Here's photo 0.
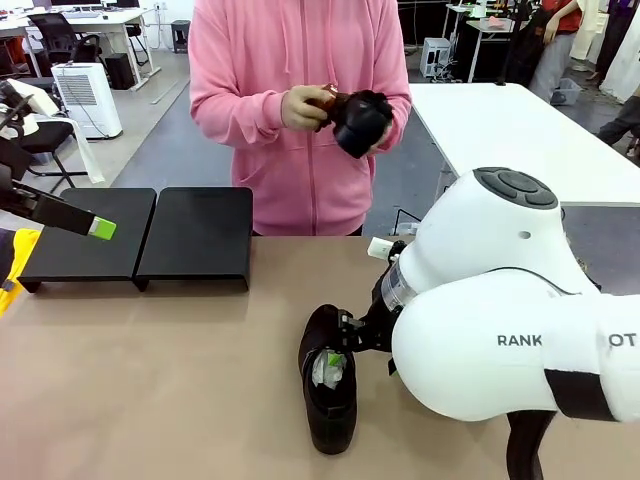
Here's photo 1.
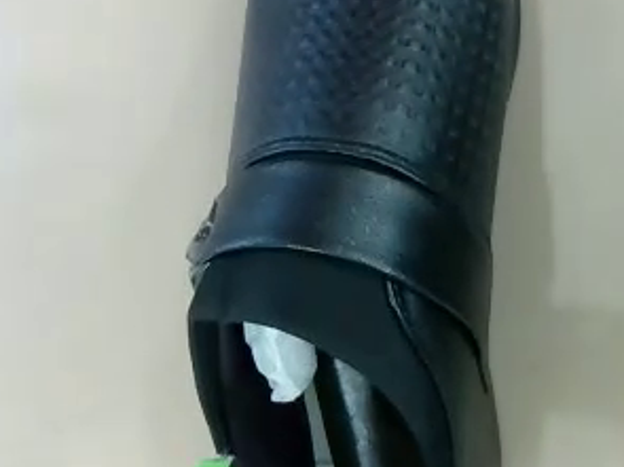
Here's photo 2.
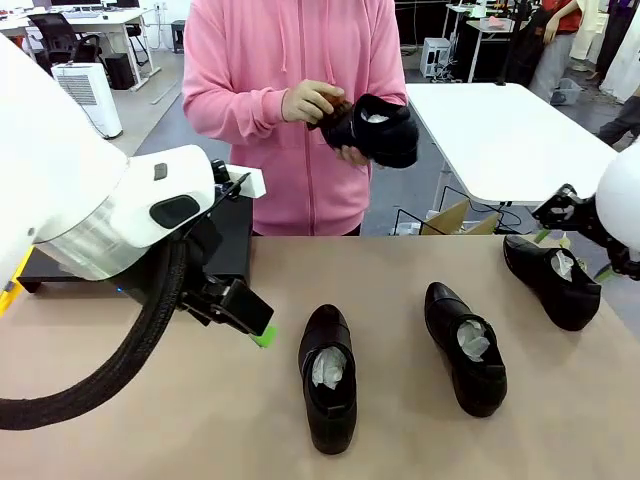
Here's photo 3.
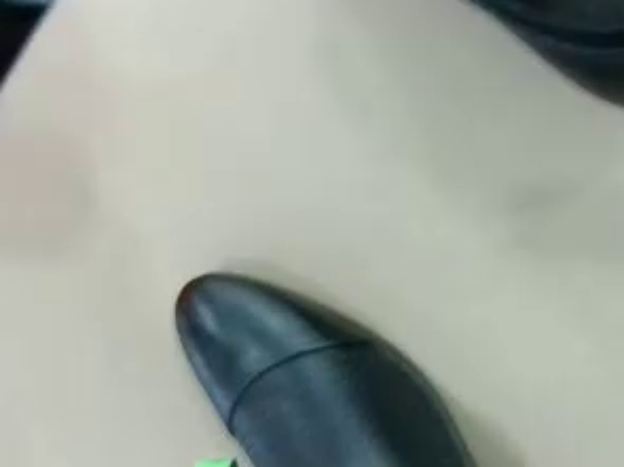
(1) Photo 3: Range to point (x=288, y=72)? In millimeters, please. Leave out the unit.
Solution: 389
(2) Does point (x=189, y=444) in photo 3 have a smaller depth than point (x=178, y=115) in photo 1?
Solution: No.
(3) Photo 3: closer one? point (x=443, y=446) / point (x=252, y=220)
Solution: point (x=443, y=446)
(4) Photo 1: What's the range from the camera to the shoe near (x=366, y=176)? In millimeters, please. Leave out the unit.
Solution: 170
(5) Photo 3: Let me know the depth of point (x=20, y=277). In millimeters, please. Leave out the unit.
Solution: 478
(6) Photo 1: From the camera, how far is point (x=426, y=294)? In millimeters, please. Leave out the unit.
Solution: 164
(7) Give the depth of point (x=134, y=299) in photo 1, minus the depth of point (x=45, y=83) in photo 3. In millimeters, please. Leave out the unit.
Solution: -150
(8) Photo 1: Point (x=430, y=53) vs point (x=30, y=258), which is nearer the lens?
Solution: point (x=430, y=53)
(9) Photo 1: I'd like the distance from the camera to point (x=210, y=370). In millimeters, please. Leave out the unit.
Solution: 195
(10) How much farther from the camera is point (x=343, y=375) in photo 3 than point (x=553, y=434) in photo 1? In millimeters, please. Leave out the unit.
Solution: 105
